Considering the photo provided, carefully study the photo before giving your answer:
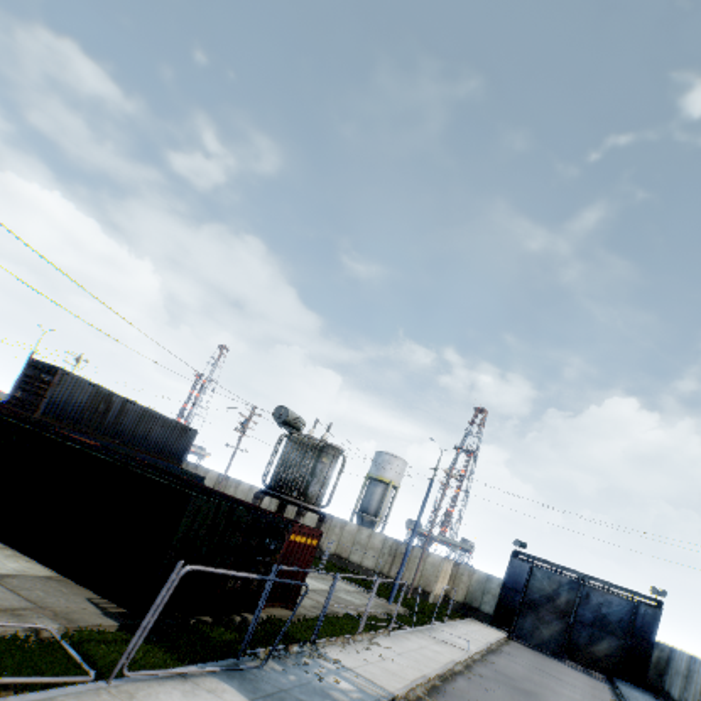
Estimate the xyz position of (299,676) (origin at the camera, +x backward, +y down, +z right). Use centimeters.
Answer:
(-1192, 767, -114)

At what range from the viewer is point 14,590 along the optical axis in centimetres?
1140

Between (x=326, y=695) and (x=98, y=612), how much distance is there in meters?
5.34

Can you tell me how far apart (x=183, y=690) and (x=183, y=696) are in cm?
29

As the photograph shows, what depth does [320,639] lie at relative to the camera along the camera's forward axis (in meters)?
16.1

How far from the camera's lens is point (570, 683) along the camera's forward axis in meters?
26.0

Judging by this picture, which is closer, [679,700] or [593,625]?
[679,700]

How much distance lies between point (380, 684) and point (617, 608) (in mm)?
30972

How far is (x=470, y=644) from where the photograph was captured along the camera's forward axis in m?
25.8

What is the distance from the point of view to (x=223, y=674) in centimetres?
1048

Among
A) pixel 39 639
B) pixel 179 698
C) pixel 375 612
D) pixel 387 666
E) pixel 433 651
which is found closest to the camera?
pixel 179 698

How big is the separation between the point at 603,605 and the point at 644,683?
18.0 ft

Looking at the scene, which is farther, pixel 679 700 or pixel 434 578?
pixel 434 578

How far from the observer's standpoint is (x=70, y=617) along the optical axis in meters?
10.9

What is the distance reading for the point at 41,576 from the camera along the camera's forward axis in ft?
42.5

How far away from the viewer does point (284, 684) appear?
36.2ft

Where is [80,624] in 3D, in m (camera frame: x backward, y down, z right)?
(-10.70, 5.54, -5.33)

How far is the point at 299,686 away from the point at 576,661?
3358cm

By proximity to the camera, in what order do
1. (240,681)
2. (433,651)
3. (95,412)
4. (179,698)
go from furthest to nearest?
(95,412) → (433,651) → (240,681) → (179,698)

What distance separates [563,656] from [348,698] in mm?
32345

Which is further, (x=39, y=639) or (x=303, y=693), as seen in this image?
(x=303, y=693)

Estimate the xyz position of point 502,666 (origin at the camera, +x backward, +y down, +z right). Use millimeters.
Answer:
(-23900, 15343, 7402)

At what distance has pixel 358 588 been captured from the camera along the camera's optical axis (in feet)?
106
